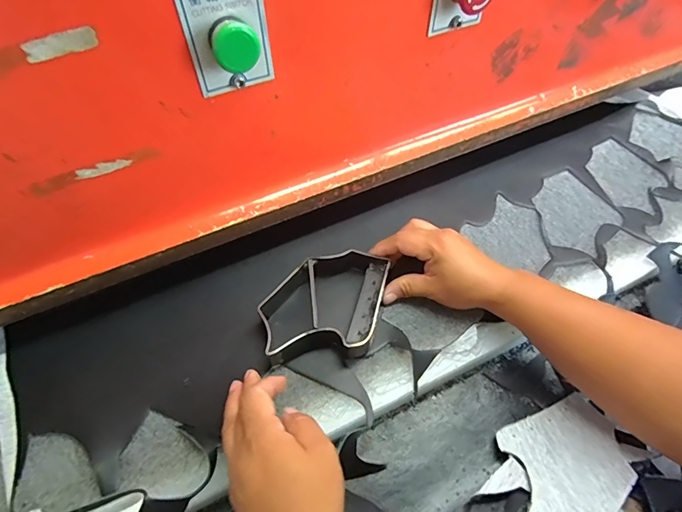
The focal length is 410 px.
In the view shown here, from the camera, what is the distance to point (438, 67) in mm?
424

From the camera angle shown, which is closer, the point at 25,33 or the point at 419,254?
the point at 25,33

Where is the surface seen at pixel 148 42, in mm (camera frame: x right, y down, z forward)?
(-132, -146, 280)

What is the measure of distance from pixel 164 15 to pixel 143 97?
6.1cm

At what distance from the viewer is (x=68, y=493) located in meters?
0.337

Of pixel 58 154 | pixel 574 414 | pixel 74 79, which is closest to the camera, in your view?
pixel 74 79

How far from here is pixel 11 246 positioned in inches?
13.42

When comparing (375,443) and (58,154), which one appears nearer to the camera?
(58,154)

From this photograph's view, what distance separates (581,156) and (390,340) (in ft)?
1.357

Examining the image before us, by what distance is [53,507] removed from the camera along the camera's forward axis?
331 millimetres

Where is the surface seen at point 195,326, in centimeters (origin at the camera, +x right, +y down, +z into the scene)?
(-14.8, 7.1, 41.6)

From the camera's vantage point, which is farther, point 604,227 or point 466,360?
point 604,227

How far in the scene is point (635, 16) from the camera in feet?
1.667

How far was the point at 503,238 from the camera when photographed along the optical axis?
0.493 metres

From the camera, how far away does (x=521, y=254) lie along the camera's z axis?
1.573 feet

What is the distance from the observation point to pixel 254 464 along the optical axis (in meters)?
0.269

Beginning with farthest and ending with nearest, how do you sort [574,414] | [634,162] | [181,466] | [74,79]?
[634,162]
[574,414]
[181,466]
[74,79]

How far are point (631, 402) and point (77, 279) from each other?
1.588 ft

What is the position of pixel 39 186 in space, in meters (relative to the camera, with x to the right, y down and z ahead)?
(-0.236, -0.054, 0.319)

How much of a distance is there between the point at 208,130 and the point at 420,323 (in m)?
0.277

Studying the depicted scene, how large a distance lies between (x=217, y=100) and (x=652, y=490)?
1.585ft

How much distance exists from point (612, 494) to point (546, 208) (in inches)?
12.54

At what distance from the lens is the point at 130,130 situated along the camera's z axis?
31.8cm
